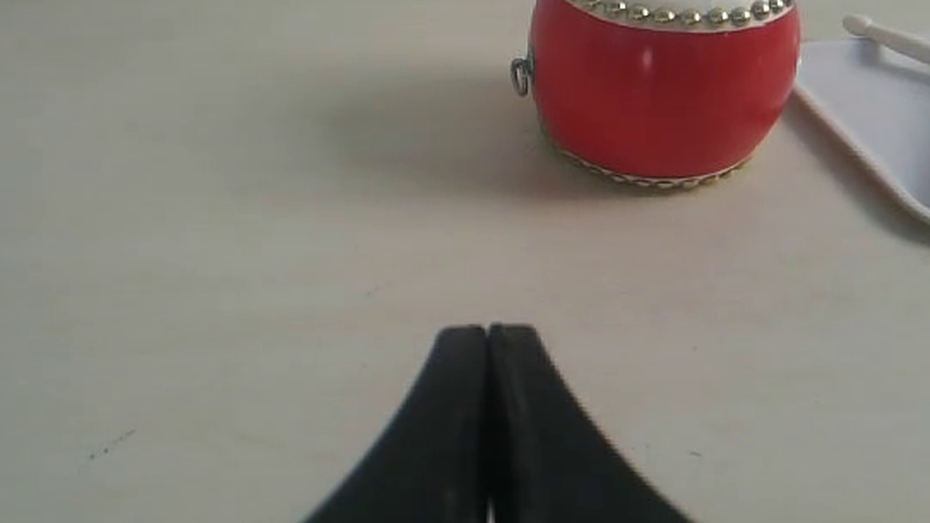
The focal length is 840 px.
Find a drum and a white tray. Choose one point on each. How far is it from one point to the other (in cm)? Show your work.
Drum: pixel (658, 71), depth ≈ 38.8 cm
White tray: pixel (898, 110), depth ≈ 50.3 cm
Gap in the image plane ≈ 16.6 cm
Depth gap = 50.3 − 38.8 = 11.5 cm
Distance = √(gap in the image plane² + depth gap²) = √(16.6² + 11.5²) = 20.2 cm
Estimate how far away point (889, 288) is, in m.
0.38
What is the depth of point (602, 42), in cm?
39.3
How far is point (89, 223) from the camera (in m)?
0.41
